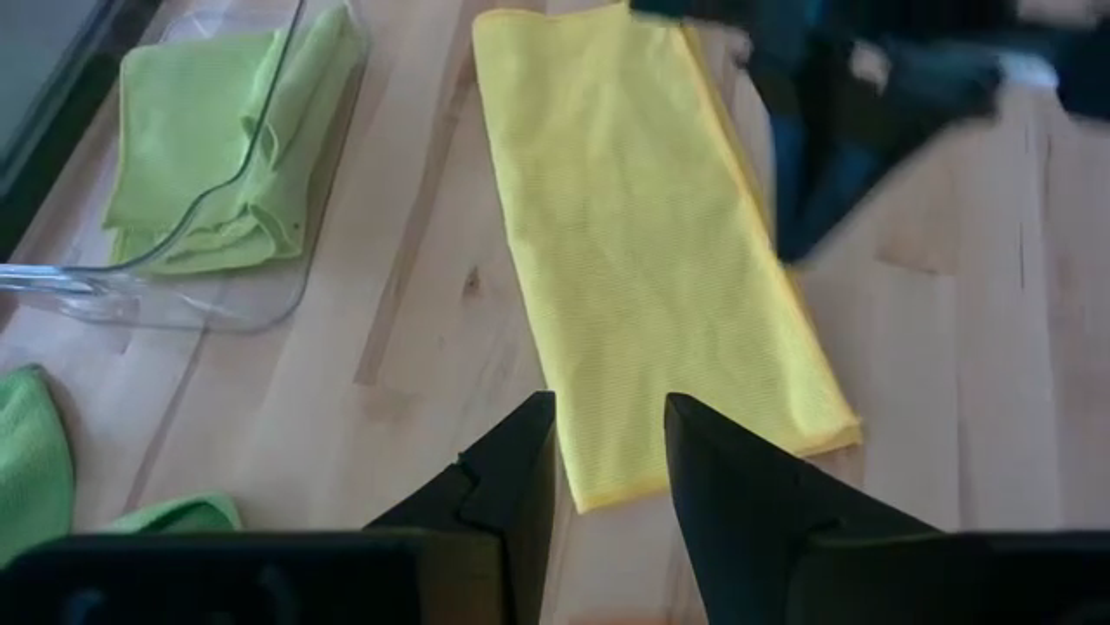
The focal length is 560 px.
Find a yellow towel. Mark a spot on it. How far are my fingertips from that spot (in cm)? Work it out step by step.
Where the fingertips would meet: at (612, 416), depth ~ 11.0 cm
Yellow towel: at (659, 261), depth ~ 31.2 cm
Ahead = object depth - fingertip depth = 31.2 - 11.0 = 20.2 cm
Right of the fingertips ~ 4.5 cm
Down from the fingertips ~ -5.0 cm
Total distance = sqrt(ahead**2 + right**2 + down**2) = sqrt(20.2**2 + 4.5**2 + (-5.0)**2) = 21.3 cm
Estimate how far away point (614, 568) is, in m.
0.26
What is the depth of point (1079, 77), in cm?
13.2
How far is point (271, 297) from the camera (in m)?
0.31
